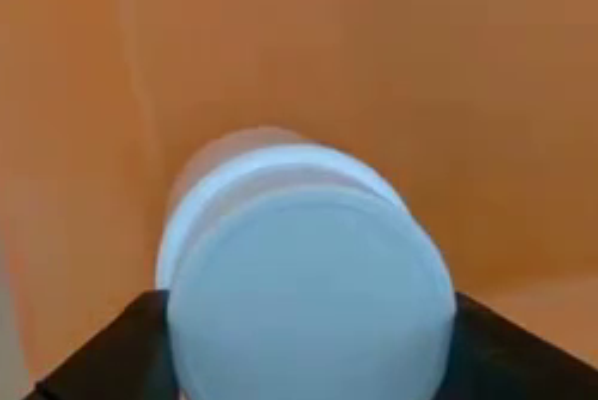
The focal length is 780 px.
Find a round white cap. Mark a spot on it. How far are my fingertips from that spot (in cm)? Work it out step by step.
Where the fingertips would meet: at (300, 320), depth ≈ 10.9 cm
Round white cap: at (312, 291), depth ≈ 9.2 cm
Forward = object depth − fingertip depth = 9.2 − 10.9 = -1.7 cm
Right of the fingertips ≈ 0.0 cm
Down from the fingertips ≈ -0.6 cm
Total distance = √(forward² + right² + down²) = √((-1.7)² + 0.0² + (-0.6)²) = 1.8 cm
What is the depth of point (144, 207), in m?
0.17
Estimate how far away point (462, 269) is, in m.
0.17
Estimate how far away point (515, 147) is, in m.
0.16
